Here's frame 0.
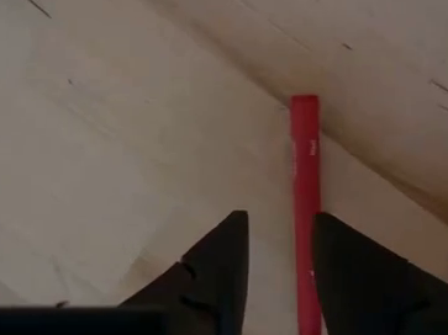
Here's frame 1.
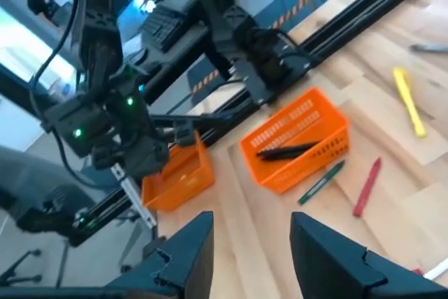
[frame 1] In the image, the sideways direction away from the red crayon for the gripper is left.
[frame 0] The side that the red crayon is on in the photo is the right.
